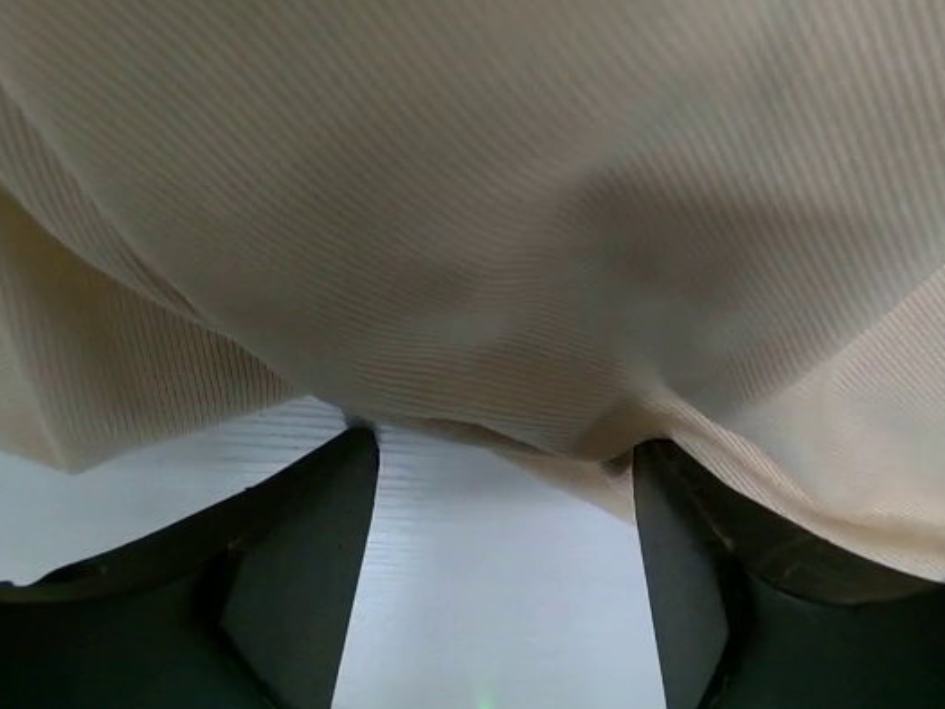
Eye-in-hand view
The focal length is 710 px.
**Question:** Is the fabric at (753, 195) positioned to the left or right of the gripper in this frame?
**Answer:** right

